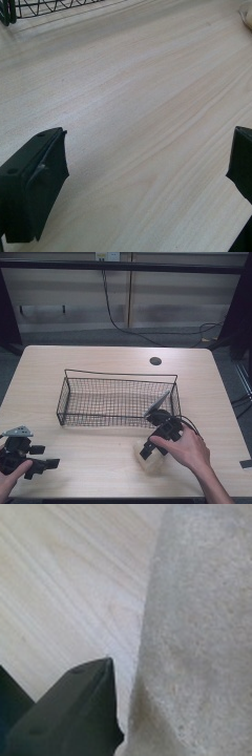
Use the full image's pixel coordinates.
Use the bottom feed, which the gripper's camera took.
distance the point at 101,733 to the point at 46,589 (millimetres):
115
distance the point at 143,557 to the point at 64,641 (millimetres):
58
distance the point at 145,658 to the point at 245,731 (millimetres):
26
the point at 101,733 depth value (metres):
0.089
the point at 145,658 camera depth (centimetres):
8.5
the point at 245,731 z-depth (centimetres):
7.3
